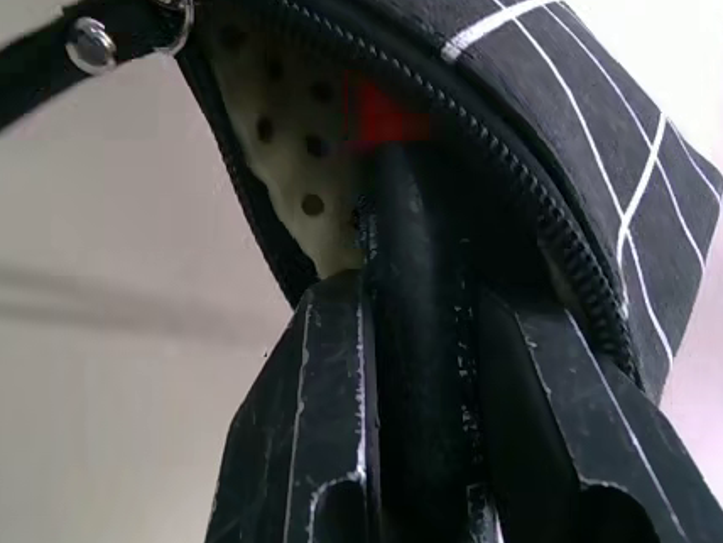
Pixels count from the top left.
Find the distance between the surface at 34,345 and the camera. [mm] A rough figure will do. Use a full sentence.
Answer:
The camera sees the surface at 34,345 at a depth of 145 mm.
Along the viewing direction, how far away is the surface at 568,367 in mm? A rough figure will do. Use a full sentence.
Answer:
From the look of it, the surface at 568,367 is 70 mm from the camera.
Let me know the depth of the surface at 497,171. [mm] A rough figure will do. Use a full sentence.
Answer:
The surface at 497,171 is at a depth of 81 mm.
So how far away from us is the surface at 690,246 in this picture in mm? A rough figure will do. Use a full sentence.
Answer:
The z-distance from the camera to the surface at 690,246 is 119 mm.
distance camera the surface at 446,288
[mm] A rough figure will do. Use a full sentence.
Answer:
The camera depth at the surface at 446,288 is 86 mm.
